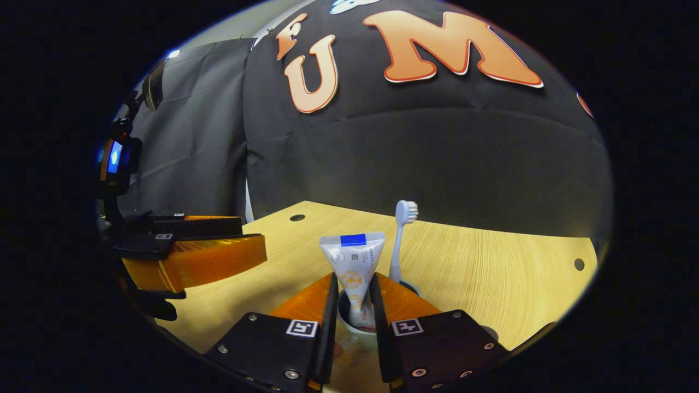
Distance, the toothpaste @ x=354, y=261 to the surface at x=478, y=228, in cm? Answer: 35.7 cm
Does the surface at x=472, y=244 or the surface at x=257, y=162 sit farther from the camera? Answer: the surface at x=257, y=162
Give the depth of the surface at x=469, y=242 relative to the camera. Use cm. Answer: 29.5 cm
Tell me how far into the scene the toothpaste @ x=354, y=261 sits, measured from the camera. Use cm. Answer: 12.2 cm
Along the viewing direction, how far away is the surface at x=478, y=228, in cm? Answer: 32.7 cm
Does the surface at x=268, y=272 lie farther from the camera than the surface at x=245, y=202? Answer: no
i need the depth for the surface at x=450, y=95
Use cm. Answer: 23.3 cm
